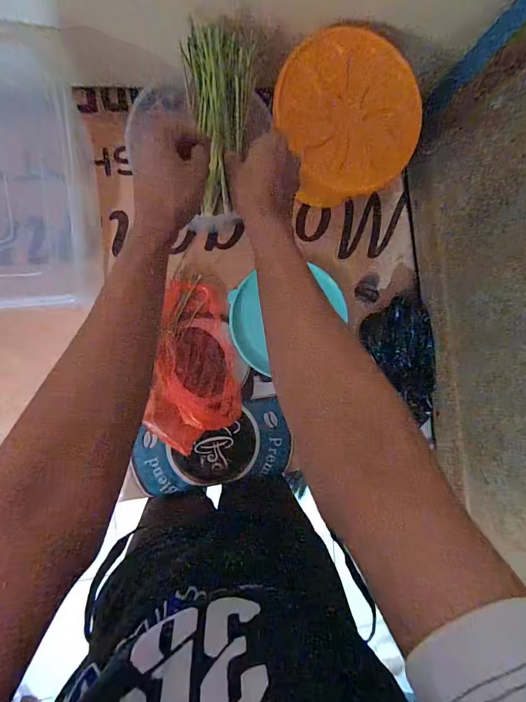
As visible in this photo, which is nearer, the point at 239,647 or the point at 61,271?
the point at 239,647

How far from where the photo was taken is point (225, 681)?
19.8cm

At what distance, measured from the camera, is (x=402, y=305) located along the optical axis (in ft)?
1.80

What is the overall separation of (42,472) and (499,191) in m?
0.56

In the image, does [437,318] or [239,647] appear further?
[437,318]

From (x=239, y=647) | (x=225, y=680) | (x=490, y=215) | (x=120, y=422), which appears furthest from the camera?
(x=490, y=215)

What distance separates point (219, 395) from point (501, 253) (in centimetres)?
42.7

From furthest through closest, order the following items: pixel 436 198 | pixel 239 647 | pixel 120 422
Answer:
pixel 436 198, pixel 120 422, pixel 239 647

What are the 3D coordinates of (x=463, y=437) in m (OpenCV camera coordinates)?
(0.309, 0.134, 0.539)

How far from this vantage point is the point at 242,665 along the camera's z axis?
0.21 metres

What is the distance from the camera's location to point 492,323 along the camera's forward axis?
18.36 inches

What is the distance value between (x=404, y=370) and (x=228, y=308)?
11.61 inches

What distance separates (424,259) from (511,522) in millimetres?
395

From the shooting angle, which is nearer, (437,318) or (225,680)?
(225,680)

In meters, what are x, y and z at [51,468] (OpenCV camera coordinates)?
(-0.144, 0.080, 0.238)

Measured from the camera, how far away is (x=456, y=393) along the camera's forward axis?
1.785 ft

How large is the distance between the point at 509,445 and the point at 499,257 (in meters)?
0.24

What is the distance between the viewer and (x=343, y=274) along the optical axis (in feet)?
1.90

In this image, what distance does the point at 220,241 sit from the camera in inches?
21.60

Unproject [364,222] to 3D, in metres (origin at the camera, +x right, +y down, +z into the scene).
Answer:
(0.170, -0.215, 0.588)

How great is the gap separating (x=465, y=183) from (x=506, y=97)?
0.319ft

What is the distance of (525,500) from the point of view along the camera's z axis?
44.3 cm

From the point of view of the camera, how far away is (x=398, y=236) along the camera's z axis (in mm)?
590
